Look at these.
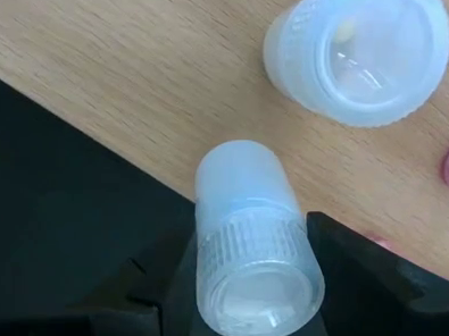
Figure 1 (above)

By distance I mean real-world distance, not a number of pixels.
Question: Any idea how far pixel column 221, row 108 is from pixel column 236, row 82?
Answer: Around 0.011 metres.

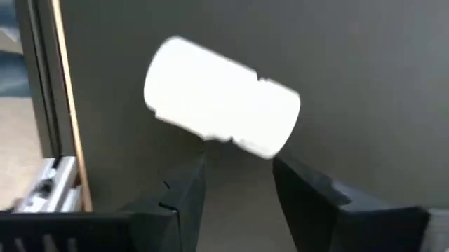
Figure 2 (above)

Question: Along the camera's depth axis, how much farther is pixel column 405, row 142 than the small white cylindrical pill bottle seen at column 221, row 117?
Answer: Just about 0.022 metres.

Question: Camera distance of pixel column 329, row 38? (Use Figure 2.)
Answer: Around 0.114 metres.

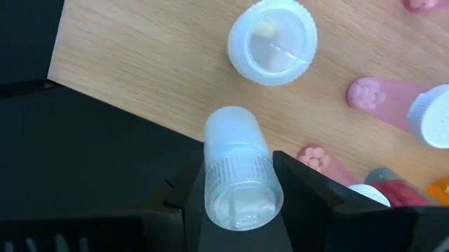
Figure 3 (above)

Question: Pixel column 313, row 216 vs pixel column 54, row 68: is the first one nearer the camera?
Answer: Yes.

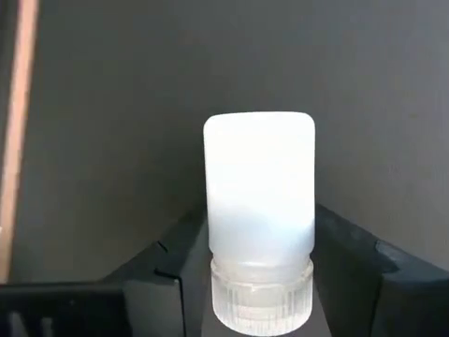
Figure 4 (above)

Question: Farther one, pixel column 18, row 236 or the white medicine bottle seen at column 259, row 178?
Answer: Probably pixel column 18, row 236.

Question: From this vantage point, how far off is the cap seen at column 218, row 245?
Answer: About 0.085 metres from the camera.

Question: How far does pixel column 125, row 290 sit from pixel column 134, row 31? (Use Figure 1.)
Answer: Somewhere around 0.097 metres.

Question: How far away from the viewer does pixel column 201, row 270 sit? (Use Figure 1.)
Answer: I'd say 0.093 metres.

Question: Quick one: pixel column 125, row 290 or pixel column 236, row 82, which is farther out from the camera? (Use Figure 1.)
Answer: It's pixel column 236, row 82.

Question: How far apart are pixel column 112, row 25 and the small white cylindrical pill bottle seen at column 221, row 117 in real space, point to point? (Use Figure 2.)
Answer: The distance is about 0.077 metres.

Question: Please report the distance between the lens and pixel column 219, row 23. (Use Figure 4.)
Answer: Maybe 0.113 metres.

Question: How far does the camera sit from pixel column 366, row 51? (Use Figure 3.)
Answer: About 0.143 metres from the camera.

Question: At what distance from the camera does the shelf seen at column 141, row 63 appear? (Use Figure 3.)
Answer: Looks like 0.144 metres.

